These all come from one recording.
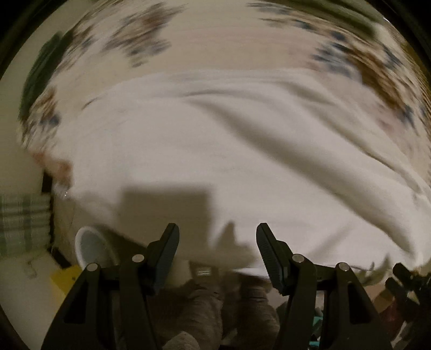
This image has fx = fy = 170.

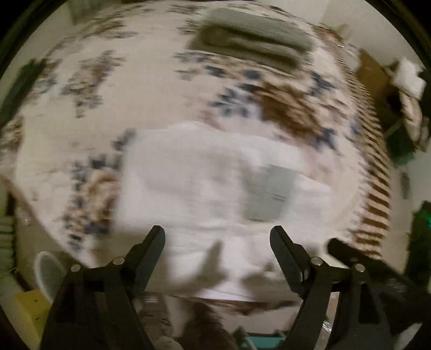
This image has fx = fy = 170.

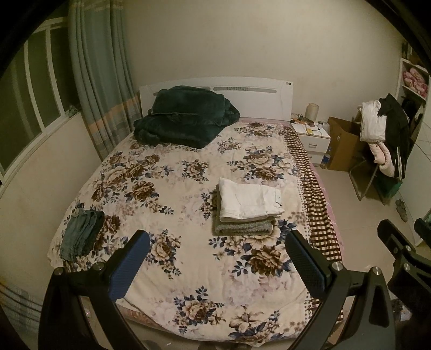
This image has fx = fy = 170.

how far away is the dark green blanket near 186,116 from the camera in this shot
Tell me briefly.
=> That's 130cm.
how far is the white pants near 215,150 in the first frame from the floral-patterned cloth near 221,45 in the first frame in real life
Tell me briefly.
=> approx 16cm
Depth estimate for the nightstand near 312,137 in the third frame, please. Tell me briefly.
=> About 148cm from the camera.
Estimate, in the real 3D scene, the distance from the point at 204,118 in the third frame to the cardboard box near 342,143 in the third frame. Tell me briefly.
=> They're about 153cm apart.
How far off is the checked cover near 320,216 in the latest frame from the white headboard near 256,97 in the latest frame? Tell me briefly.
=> 137cm
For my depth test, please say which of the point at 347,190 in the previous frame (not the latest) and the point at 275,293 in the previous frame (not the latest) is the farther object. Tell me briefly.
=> The point at 347,190 in the previous frame (not the latest) is further.
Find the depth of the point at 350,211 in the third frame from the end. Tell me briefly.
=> Somewhere near 16cm.
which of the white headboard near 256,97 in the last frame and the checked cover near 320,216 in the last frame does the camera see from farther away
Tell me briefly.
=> I'd go with the white headboard.
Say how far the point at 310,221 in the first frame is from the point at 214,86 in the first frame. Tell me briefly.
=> Roughly 20cm.
